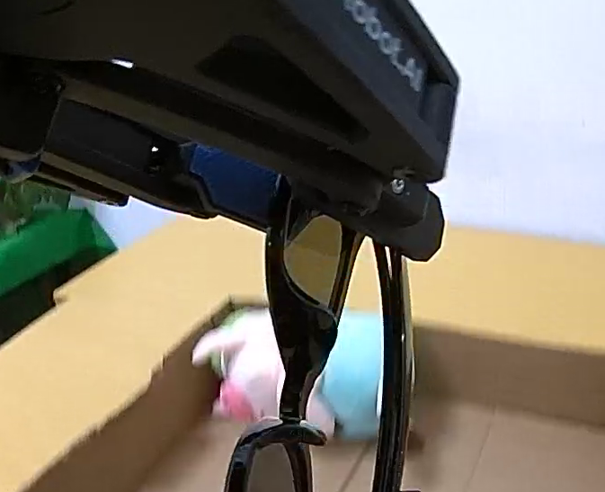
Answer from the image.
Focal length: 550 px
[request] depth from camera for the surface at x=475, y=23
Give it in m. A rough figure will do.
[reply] That's 0.81 m.
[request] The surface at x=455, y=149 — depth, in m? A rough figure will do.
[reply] That's 0.92 m.
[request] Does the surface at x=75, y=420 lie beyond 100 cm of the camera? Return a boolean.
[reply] False
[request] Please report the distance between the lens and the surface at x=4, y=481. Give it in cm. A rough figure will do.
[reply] The surface at x=4, y=481 sits about 47 cm away.
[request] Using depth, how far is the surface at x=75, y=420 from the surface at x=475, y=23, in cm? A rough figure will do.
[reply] Around 81 cm.
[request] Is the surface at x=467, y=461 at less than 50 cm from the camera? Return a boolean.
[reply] True
